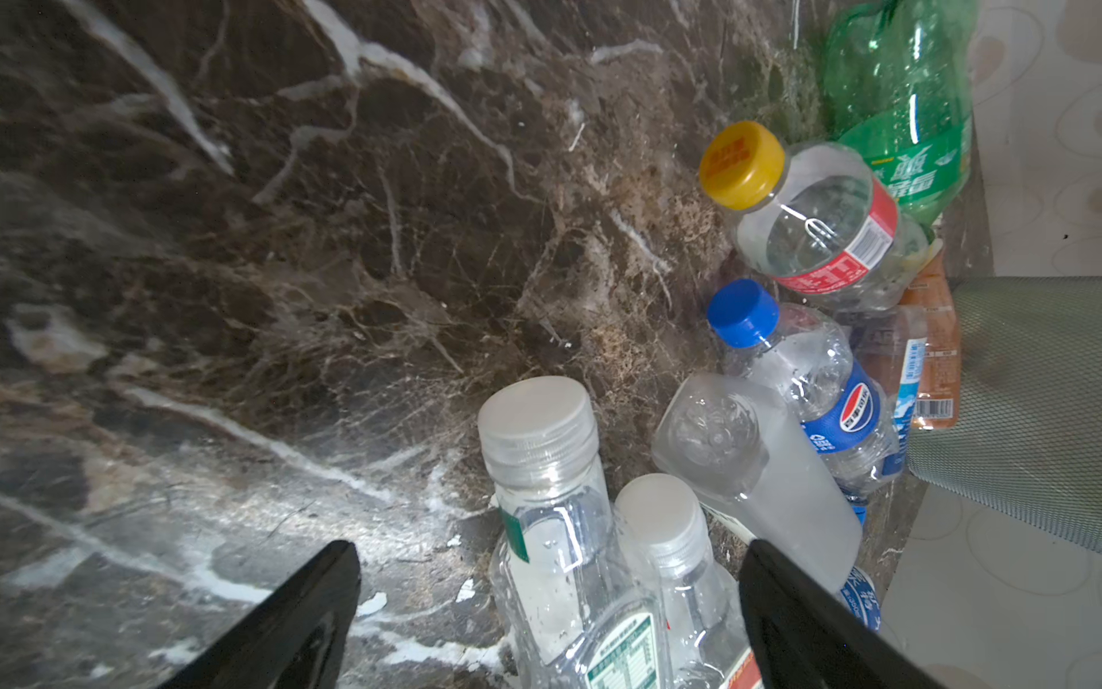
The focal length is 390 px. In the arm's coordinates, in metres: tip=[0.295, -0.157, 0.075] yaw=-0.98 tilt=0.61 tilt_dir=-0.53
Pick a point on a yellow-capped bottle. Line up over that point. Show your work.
Yellow-capped bottle: at (824, 233)
Going straight down, the gripper lands at: (448, 450)
Offset right in the image ≈ 0.159 m
Offset up in the image ≈ 0.079 m
Image right, in the arm's axes = (cos(yaw), sin(yaw)) = (cos(-0.98), sin(-0.98)) = (0.557, -0.830)
Image up, in the arm's axes = (-sin(yaw), cos(yaw)) = (0.830, 0.557)
Move = offset right × image right + offset up × image up = 0.159 × (0.557, -0.830) + 0.079 × (0.830, 0.557) = (0.154, -0.088) m
Goal = tip + move = (0.295, -0.157) + (0.154, -0.088) = (0.449, -0.245) m
Length of the move = √(0.154² + (-0.088)²) = 0.177 m
Lined up to begin with (within 0.02 m)? 0.177 ≥ 0.02, so no
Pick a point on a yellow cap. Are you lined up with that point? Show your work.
Yellow cap: at (744, 156)
Going straight down, the gripper lands at: (448, 450)
Offset right in the image ≈ 0.113 m
Offset up in the image ≈ 0.106 m
Image right, in the arm's axes = (cos(yaw), sin(yaw)) = (cos(-0.98), sin(-0.98)) = (0.557, -0.830)
Image up, in the arm's axes = (-sin(yaw), cos(yaw)) = (0.830, 0.557)
Move = offset right × image right + offset up × image up = 0.113 × (0.557, -0.830) + 0.106 × (0.830, 0.557) = (0.151, -0.035) m
Goal = tip + move = (0.295, -0.157) + (0.151, -0.035) = (0.446, -0.192) m
Length of the move = √(0.151² + (-0.035)²) = 0.155 m
Lined up (within 0.02 m)? 0.155 ≥ 0.02, so no
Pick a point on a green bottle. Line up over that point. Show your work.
Green bottle: at (897, 89)
Going straight down, the gripper lands at: (448, 450)
Offset right in the image ≈ 0.235 m
Offset up in the image ≈ 0.149 m
Image right, in the arm's axes = (cos(yaw), sin(yaw)) = (cos(-0.98), sin(-0.98)) = (0.557, -0.830)
Image up, in the arm's axes = (-sin(yaw), cos(yaw)) = (0.830, 0.557)
Move = offset right × image right + offset up × image up = 0.235 × (0.557, -0.830) + 0.149 × (0.830, 0.557) = (0.255, -0.112) m
Goal = tip + move = (0.295, -0.157) + (0.255, -0.112) = (0.550, -0.269) m
Length of the move = √(0.255² + (-0.112)²) = 0.279 m
Lined up to begin with (within 0.02 m)? 0.279 ≥ 0.02, so no
